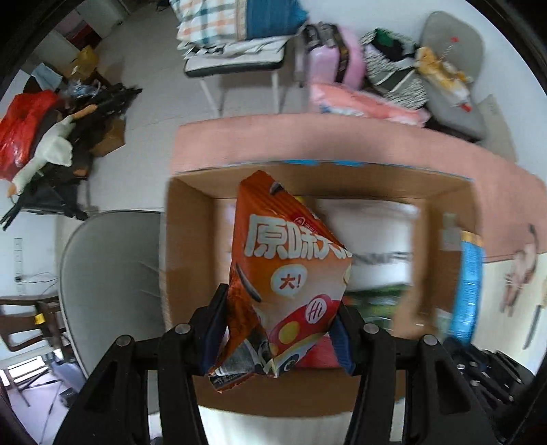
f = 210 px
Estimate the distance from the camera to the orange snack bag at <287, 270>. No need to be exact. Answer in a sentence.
It's 76 millimetres away.
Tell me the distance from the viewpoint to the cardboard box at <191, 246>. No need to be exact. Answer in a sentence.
The cardboard box at <191, 246> sits about 219 millimetres away.
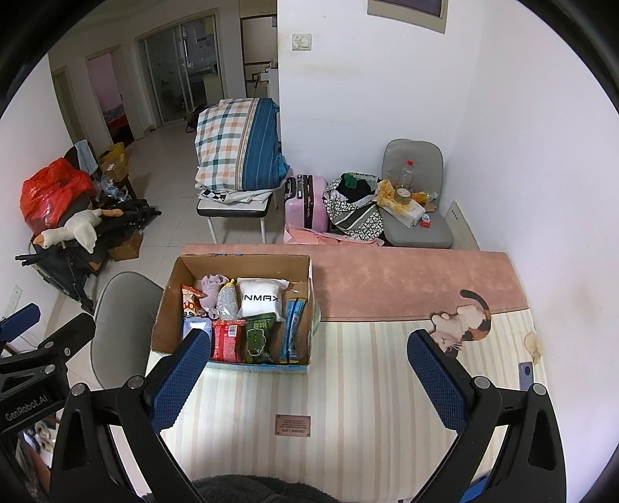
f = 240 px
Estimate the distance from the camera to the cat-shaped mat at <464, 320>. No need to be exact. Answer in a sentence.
It's 538 millimetres away.
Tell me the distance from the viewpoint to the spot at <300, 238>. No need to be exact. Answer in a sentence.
The spot at <300, 238> sits about 1187 millimetres away.
